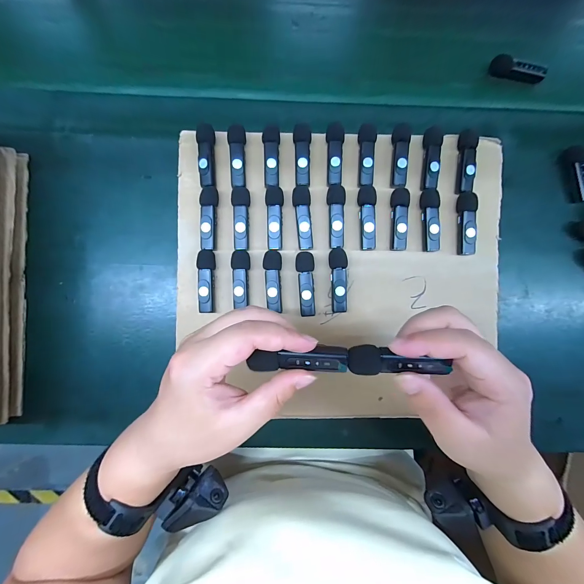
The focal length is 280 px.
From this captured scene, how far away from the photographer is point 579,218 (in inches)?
13.07

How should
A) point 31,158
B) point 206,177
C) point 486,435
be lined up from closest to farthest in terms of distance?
point 486,435 → point 206,177 → point 31,158

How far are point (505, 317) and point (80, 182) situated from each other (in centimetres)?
52.0

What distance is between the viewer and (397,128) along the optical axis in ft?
0.980

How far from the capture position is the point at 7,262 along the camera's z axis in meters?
0.301

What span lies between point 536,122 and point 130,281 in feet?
1.729

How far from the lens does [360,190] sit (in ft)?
0.973

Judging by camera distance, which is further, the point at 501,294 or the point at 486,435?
the point at 501,294

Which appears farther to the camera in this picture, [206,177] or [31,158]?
[31,158]

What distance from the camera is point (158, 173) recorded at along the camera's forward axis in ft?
1.071

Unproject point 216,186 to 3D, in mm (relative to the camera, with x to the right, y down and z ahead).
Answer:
(-80, -112, 299)

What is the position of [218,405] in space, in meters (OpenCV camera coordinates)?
(-0.043, 0.067, 0.165)

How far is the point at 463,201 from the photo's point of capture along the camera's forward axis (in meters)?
0.299

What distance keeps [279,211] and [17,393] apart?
0.352 meters

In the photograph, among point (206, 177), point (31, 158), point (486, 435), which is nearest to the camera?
point (486, 435)

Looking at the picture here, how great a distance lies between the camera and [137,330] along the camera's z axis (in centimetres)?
32.2

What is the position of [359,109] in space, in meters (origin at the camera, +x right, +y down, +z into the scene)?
(0.081, -0.221, 0.338)

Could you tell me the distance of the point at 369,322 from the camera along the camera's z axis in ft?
0.987

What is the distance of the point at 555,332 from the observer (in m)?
0.330

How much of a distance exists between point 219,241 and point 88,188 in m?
0.171

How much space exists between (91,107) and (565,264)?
0.588 metres

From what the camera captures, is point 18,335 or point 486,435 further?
point 18,335

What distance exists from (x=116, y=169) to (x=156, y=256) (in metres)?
0.110
